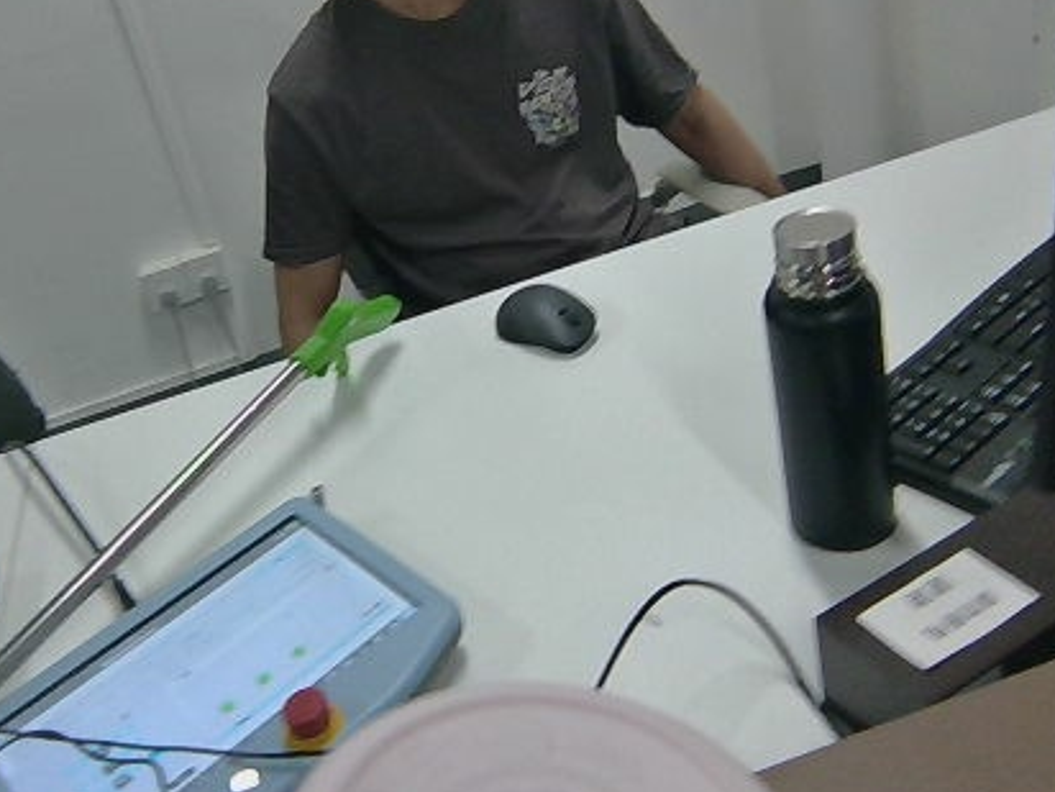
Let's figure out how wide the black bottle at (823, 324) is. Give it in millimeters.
70
